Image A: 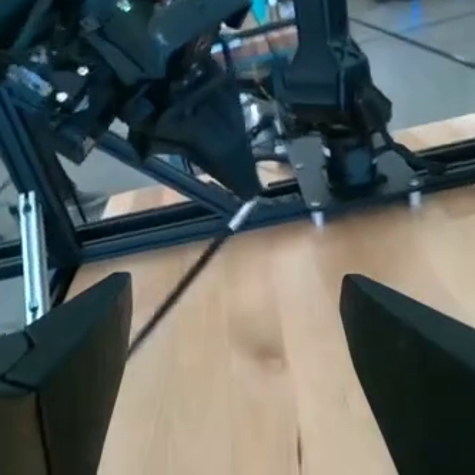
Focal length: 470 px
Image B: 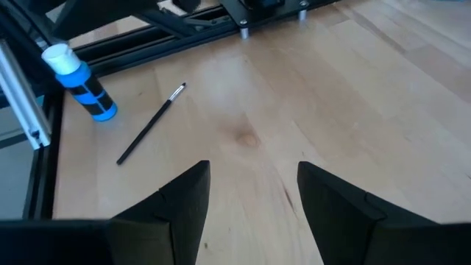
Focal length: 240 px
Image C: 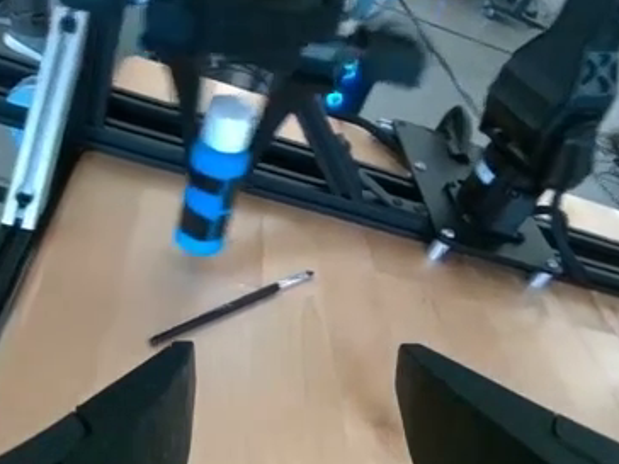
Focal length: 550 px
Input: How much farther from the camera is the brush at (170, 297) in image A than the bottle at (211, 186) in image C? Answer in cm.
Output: 15.7 cm
